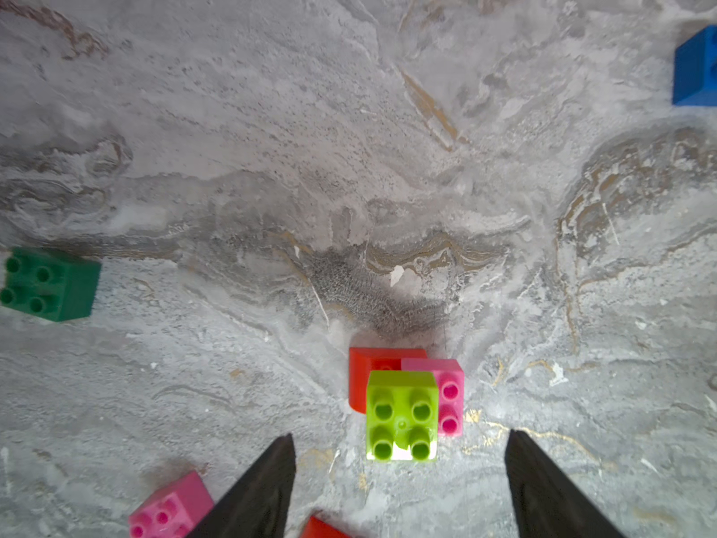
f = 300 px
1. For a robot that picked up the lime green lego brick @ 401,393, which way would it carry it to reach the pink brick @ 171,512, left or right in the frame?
left
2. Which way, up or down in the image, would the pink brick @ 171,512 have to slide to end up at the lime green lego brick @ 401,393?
up
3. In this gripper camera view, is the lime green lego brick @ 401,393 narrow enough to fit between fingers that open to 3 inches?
yes
